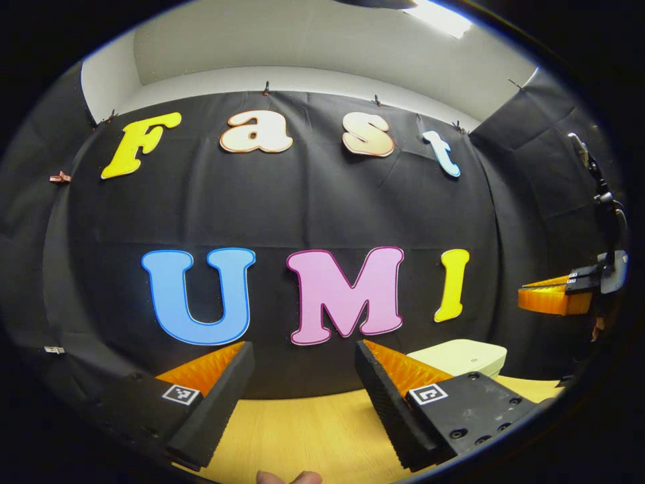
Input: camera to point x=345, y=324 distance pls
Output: 59.0 centimeters.
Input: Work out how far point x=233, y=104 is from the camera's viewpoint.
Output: 59.0 centimeters.
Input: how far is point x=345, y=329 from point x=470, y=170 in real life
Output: 92.2 centimeters.
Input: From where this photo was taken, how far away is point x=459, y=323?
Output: 68.5 centimeters.
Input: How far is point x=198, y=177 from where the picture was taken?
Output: 54.3 centimeters.
